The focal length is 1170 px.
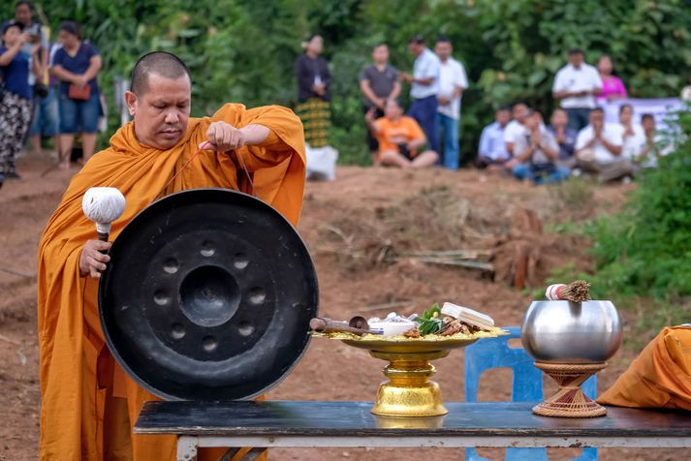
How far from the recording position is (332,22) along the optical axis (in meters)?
20.2

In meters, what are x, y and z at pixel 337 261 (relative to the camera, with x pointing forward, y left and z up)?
(10.20, 0.07, -0.27)

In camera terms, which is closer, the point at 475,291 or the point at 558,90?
the point at 475,291

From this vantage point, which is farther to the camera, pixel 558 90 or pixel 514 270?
pixel 558 90

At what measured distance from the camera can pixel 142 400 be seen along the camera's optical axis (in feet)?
13.2

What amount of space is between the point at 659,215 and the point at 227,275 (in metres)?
6.57

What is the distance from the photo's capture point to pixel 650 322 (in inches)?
340

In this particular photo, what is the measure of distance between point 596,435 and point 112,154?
1969 millimetres

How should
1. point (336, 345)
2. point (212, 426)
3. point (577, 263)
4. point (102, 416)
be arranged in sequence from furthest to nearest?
point (577, 263) → point (336, 345) → point (102, 416) → point (212, 426)

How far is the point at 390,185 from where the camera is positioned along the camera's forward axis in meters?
12.8

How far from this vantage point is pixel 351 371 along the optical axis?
7.80m

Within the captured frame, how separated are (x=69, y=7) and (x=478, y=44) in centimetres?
681

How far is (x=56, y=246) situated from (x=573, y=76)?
38.9 feet

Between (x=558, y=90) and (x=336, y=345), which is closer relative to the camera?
(x=336, y=345)

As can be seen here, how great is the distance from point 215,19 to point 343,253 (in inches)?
249

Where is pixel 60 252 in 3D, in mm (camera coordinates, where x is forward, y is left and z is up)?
(4020, 980, -75)

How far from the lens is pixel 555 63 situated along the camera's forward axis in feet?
55.6

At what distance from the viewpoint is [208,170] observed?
414 centimetres

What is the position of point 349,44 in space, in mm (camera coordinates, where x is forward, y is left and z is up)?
(20062, -67, 3204)

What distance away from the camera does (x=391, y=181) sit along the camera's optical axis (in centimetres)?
1302

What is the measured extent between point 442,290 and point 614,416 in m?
5.92

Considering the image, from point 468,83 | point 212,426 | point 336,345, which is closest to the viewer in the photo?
point 212,426

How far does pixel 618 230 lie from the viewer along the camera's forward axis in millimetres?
10250
